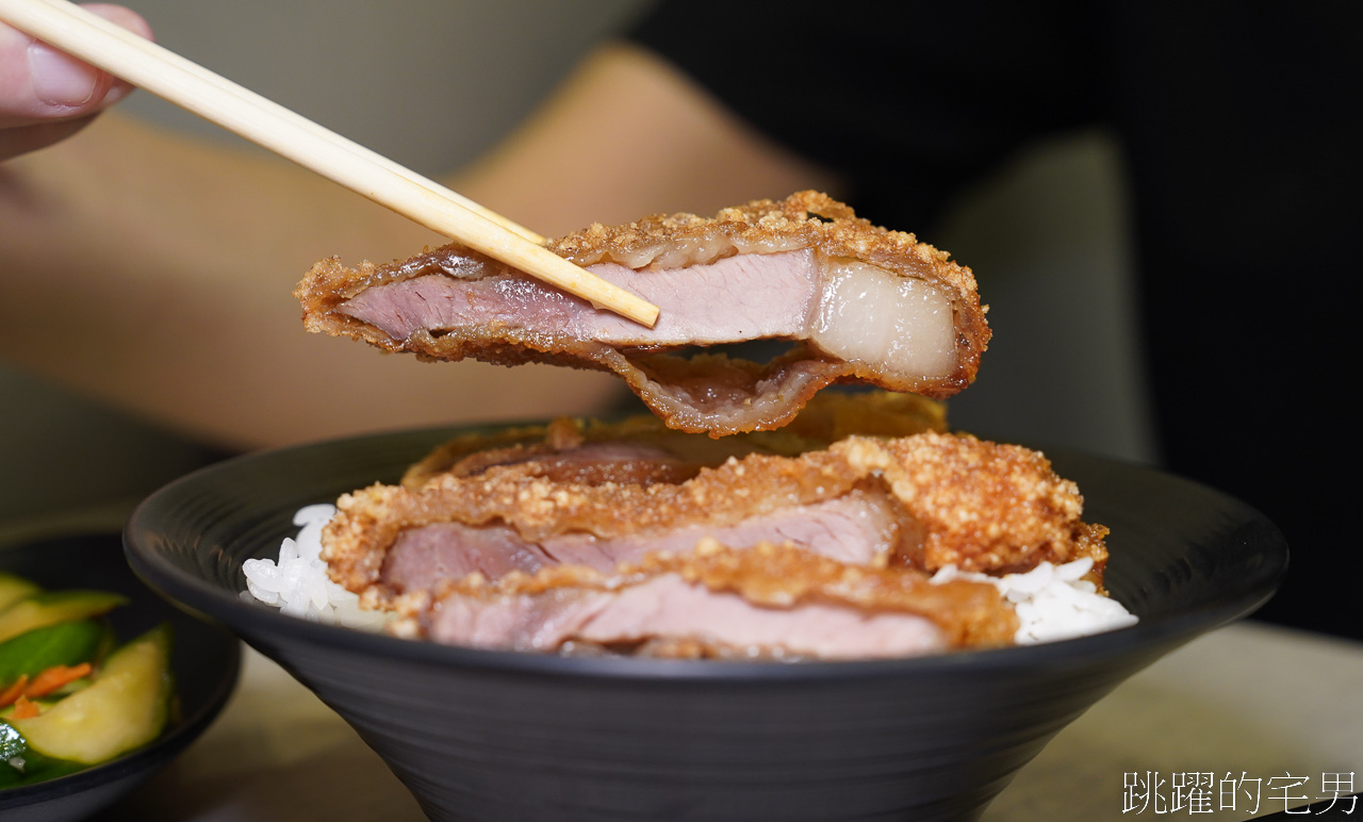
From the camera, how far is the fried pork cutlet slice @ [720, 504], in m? 0.224 metres
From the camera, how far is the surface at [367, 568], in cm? 22.6 centimetres
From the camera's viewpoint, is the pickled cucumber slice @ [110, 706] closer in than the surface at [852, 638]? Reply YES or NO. NO
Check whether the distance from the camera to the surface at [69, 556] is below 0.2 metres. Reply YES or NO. NO
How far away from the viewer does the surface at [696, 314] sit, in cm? 23.8 centimetres
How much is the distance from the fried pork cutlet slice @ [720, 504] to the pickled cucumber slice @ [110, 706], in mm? 107 millimetres
